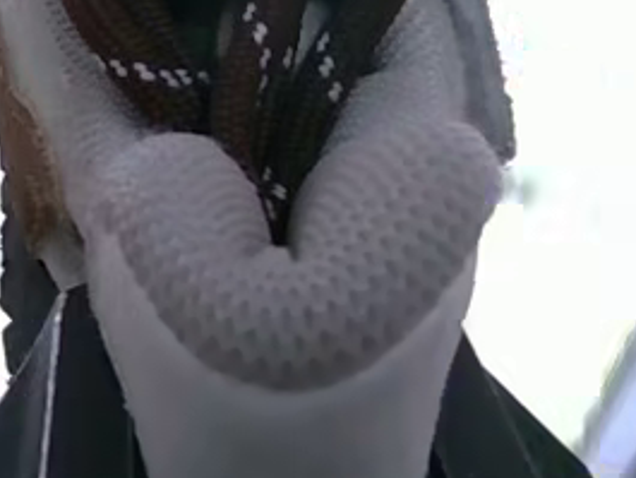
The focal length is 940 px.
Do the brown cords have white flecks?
Yes, the brown cords have white flecks.
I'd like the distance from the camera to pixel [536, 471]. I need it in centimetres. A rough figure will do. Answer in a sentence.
The distance between the lens and pixel [536, 471] is 7 cm.
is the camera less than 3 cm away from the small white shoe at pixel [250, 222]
no
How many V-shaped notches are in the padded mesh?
One
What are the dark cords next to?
Pale padded mesh
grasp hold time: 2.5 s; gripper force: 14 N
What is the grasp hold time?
2.5 s
